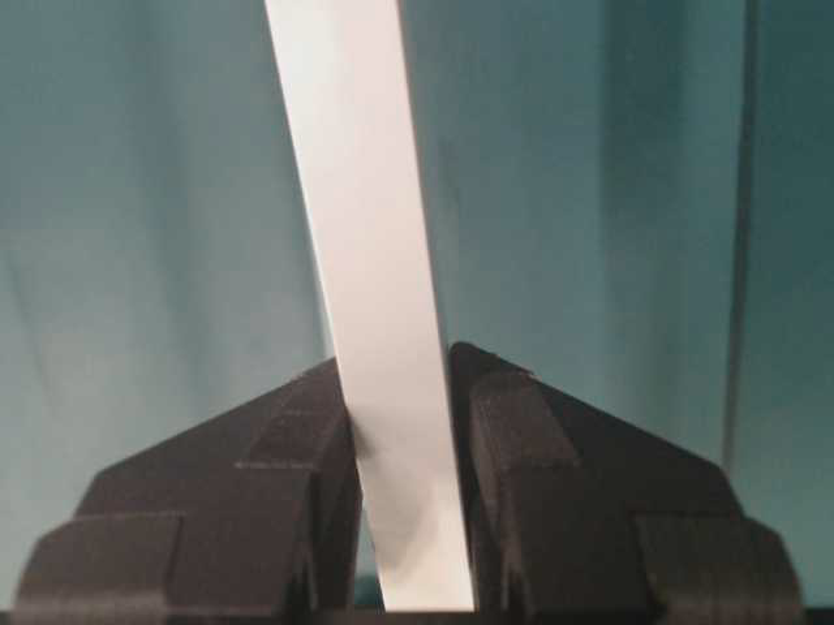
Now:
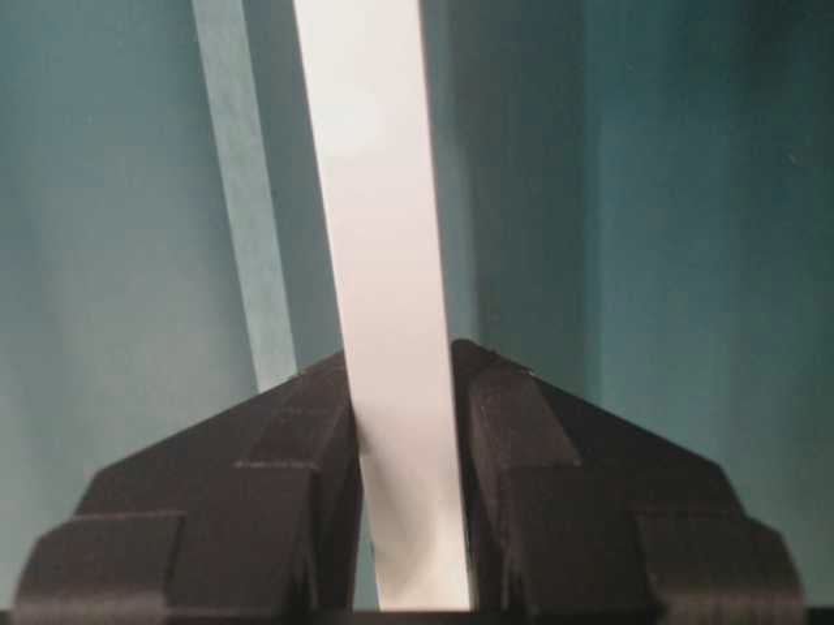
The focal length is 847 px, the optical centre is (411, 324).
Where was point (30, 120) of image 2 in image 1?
[168, 32]
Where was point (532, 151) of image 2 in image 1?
[459, 40]
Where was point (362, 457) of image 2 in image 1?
moved
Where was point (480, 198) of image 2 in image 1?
[431, 71]
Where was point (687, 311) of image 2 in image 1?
[560, 139]
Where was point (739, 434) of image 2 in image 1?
[601, 221]
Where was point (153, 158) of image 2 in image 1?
[239, 53]
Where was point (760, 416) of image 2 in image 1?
[612, 208]
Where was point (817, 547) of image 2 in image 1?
[661, 303]
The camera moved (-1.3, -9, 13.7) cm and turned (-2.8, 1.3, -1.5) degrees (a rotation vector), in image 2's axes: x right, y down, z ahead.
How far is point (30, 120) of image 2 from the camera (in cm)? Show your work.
In image 1: (168, 32)
Lens distortion: small
Without the rotation = (168, 32) rotated by (2.8, -1.3, 1.5) degrees = (151, -24)
Disparity in y = -24 - 120 = -144 px
Pixels from centre = -24 - 324 = -348 px
Depth = (focal length · move down - pixels from centre · move ahead) / disparity = (847 · (-9) - (-348) · 13.7) / (-144) = (-7623 - (-4767.6)) / (-144) = -2855.4 / (-144) = 19.8 cm
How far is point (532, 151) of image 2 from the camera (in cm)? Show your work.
In image 1: (459, 40)
Lens distortion: small
Without the rotation = (459, 40) rotated by (2.8, -1.3, 1.5) degrees = (449, -5)
Disparity in y = -5 - 151 = -156 px
Pixels from centre = -5 - 324 = -329 px
Depth = (focal length · move down - pixels from centre · move ahead) / disparity = (847 · (-9) - (-329) · 13.7) / (-156) = (-7623 - (-4507.3)) / (-156) = -3115.7 / (-156) = 20.0 cm
